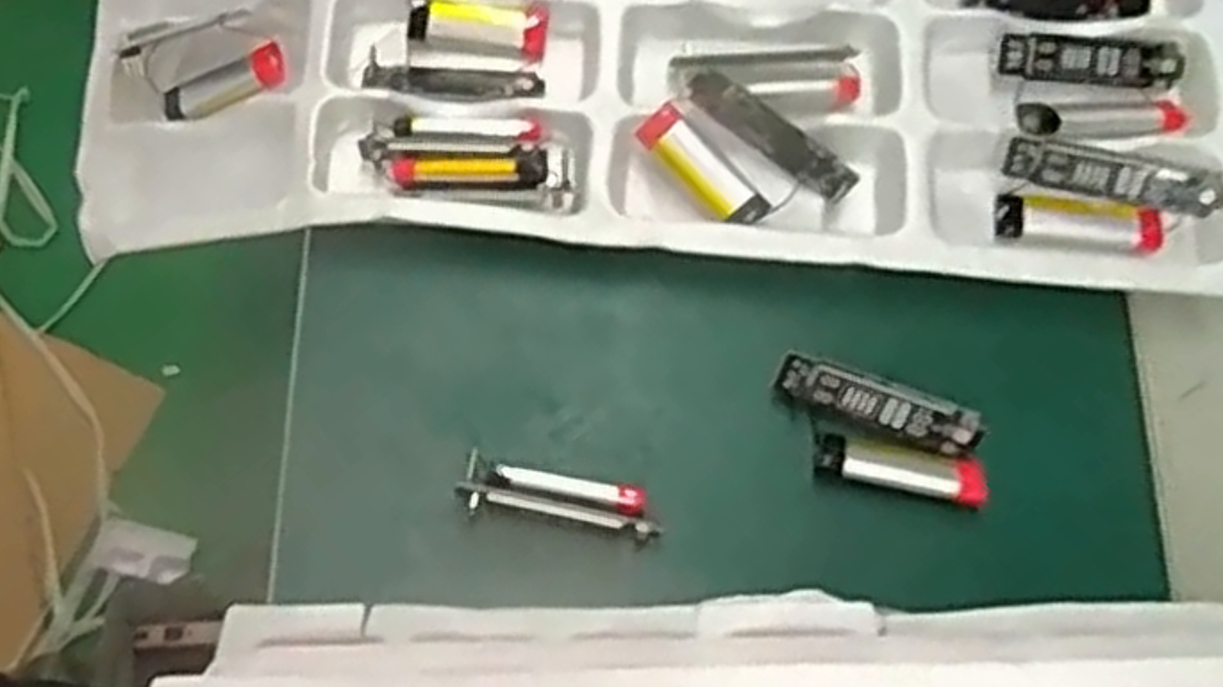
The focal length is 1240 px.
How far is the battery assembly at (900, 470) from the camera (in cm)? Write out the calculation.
Opposite edges: (813, 454), (988, 486)
Real size ~ 6.0 cm
Apparent size = sqrt((988 - 813)**2 + (486 - 454)**2) = 178 px
Depth = focal length * real size / apparent size = 1240 * 6.0 / 178 = 41.8 cm
